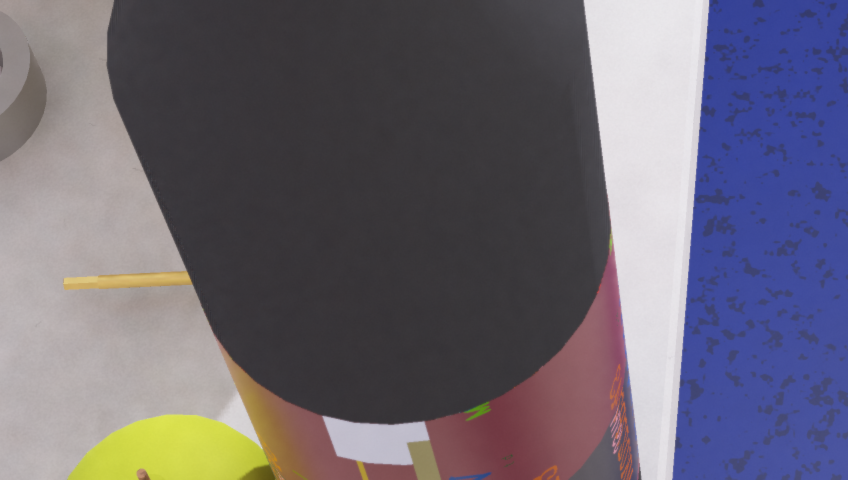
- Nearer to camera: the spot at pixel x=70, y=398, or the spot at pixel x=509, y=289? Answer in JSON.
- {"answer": "spot at pixel x=509, y=289"}
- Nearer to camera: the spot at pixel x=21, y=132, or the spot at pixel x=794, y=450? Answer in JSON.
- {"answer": "spot at pixel x=21, y=132"}
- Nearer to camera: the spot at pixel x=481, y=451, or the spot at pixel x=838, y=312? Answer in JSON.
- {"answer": "spot at pixel x=481, y=451"}
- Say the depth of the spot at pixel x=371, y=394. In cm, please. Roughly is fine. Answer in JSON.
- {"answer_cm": 48}
